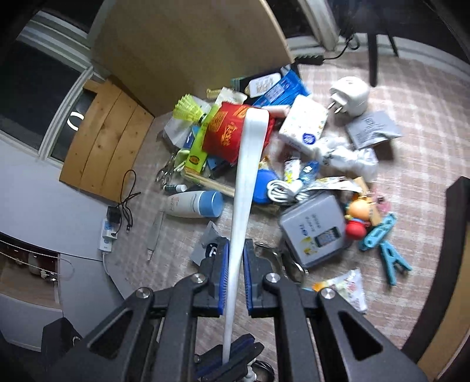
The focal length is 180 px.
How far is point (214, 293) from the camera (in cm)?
7.0
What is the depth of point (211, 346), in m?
0.224
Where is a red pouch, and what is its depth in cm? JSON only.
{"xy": [226, 132], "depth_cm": 26.4}
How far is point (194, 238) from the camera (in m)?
0.310
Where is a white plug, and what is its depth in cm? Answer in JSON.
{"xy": [350, 97], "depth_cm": 17.7}
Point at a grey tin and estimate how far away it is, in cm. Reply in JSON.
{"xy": [316, 228], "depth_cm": 17.1}
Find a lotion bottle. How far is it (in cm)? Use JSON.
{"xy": [195, 204], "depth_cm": 29.1}
